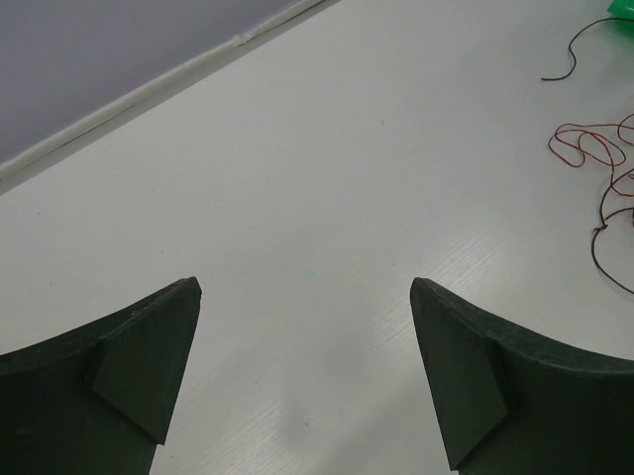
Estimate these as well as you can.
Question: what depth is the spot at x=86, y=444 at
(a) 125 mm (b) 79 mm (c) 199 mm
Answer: b

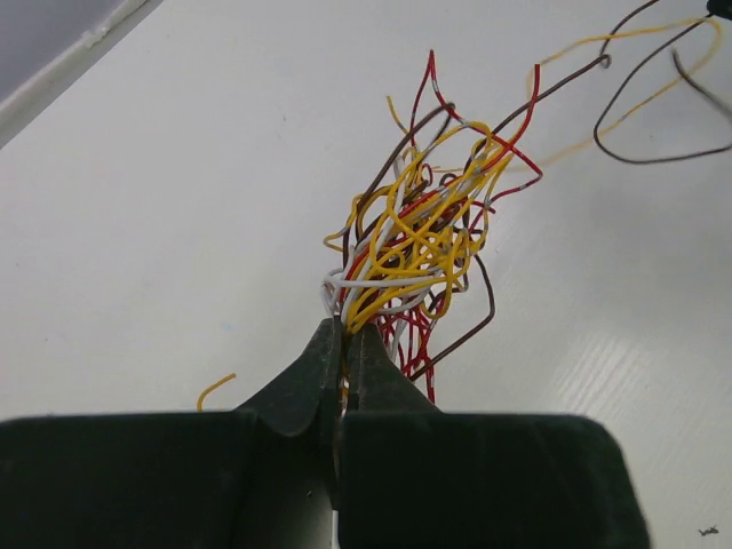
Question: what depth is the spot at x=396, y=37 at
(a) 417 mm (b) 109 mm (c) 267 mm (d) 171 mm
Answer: a

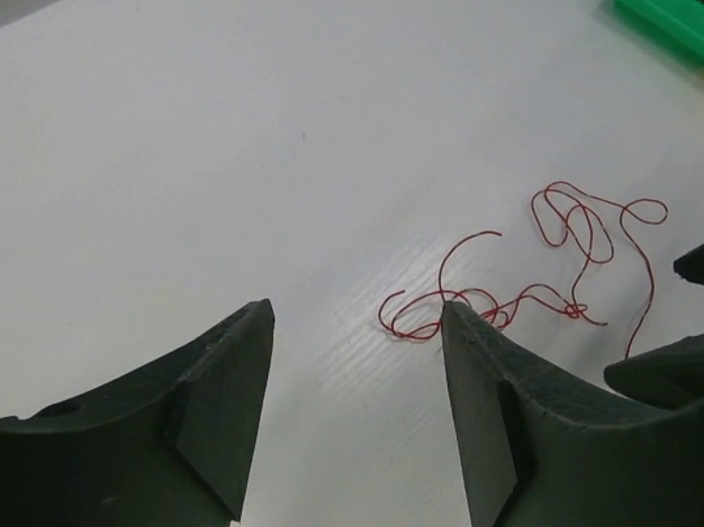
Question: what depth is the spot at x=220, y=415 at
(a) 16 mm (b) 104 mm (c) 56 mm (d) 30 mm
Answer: b

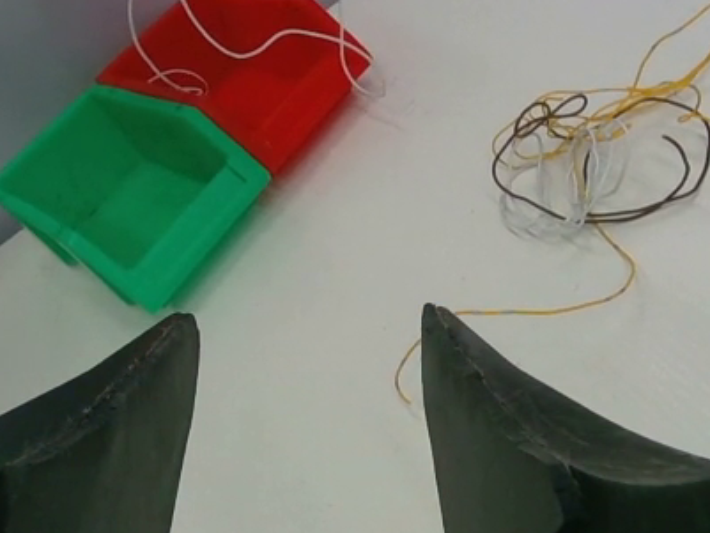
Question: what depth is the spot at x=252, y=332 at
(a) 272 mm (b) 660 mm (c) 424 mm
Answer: c

